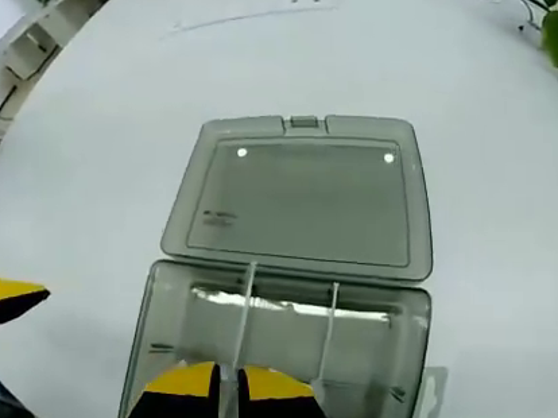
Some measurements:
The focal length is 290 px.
1. From where the camera stands, is pixel (228, 54) or pixel (45, 86) closer?
pixel (228, 54)
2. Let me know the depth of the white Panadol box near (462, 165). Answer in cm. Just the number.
Not found
